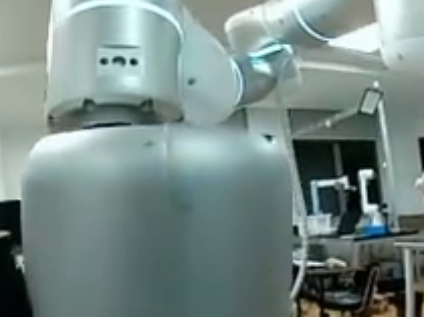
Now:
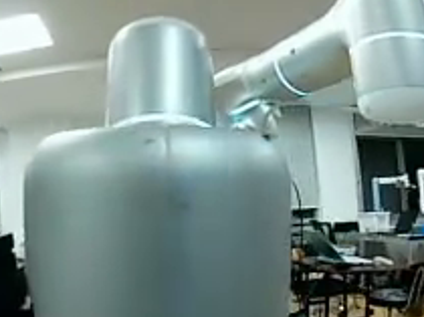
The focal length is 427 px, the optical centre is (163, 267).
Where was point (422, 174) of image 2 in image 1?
[364, 175]
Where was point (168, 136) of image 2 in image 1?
moved
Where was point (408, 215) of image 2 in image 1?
[349, 216]
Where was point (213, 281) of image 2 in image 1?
moved
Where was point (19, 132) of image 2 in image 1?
out of view
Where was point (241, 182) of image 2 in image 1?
moved
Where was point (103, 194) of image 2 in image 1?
moved
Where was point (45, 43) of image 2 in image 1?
out of view
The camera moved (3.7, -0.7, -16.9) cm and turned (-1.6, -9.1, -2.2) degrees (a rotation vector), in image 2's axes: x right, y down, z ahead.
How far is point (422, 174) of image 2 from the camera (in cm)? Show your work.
In image 1: (364, 175)
Lens distortion: too large to triangulate
Estimated depth ≈ 399.2 cm
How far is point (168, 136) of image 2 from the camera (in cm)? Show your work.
In image 1: it moved, so can't triangulate
Estimated depth ≈ 7.0 cm
